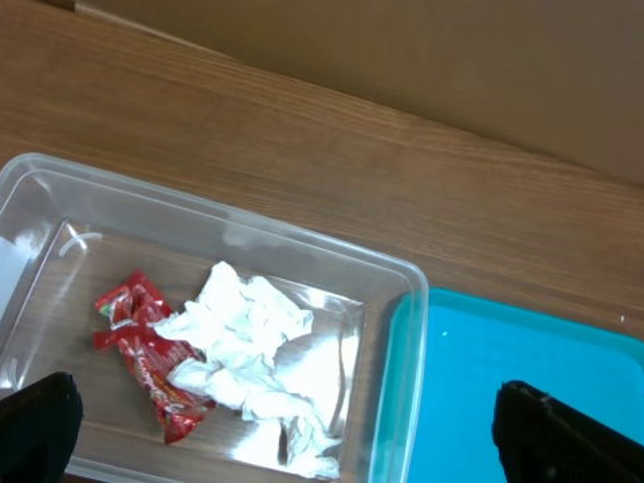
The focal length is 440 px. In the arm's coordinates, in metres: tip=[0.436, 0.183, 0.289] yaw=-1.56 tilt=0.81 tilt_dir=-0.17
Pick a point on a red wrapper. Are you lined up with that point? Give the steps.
Red wrapper: pixel (133, 306)
Where the gripper would land if it went straight down: (222, 395)
Error right in the image: about -0.075 m
Error up in the image: about 0.067 m
Image right, in the arm's axes = (cos(yaw), sin(yaw)) = (cos(-1.56), sin(-1.56)) = (0.011, -1.000)
Image up, in the arm's axes = (-sin(yaw), cos(yaw)) = (1.000, 0.011)
Move = error right * image right + error up * image up = -0.075 * (0.011, -1.000) + 0.067 * (1.000, 0.011) = (0.066, 0.076) m
Goal = tip + move = (0.436, 0.183) + (0.066, 0.076) = (0.502, 0.259) m
Length of the move = sqrt(0.066^2 + 0.076^2) = 0.101 m
Lined up (within 0.02 m)? 0.101 >= 0.02, so no
